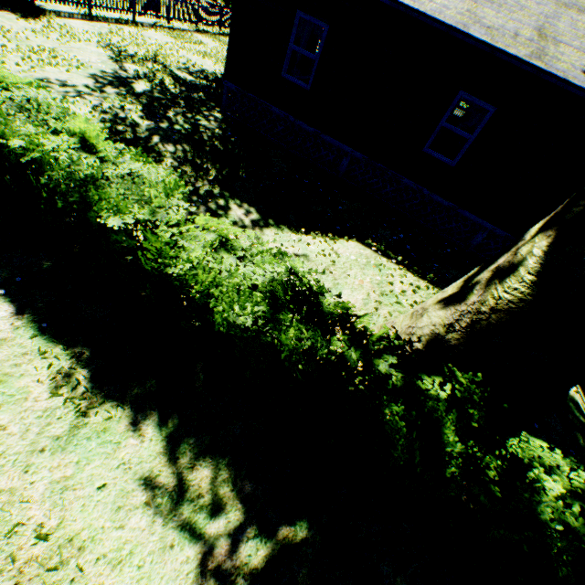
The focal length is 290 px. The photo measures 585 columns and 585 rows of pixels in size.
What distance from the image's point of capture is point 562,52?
6430mm

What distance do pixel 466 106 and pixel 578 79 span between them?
4360cm

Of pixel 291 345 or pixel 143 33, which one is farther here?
pixel 143 33

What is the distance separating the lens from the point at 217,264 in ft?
10.7

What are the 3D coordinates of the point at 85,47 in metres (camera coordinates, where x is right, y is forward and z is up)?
(-7.70, 10.88, 9.13)

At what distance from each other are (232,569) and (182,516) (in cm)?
70

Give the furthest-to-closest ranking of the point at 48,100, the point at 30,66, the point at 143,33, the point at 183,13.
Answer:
the point at 183,13, the point at 143,33, the point at 30,66, the point at 48,100

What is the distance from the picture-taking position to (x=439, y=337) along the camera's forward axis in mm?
3857

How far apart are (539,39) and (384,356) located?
8484 mm

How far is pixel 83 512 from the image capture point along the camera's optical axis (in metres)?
2.77

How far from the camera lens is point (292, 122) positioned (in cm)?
1001

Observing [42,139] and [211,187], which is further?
[211,187]

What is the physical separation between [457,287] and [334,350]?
2368 millimetres

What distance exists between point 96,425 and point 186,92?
1209 cm

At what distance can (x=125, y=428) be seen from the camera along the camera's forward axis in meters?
3.44

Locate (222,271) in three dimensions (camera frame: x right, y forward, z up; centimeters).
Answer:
(-87, 362, 25)

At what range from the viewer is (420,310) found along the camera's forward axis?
4434 millimetres

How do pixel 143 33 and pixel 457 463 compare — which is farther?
pixel 143 33

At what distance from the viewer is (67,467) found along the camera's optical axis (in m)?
2.92

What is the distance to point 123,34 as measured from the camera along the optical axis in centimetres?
1330

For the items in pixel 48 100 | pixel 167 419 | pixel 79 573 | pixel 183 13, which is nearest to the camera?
pixel 79 573

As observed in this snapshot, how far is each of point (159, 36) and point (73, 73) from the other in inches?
345

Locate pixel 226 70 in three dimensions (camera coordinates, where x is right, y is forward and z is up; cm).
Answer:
(-225, 991, 751)
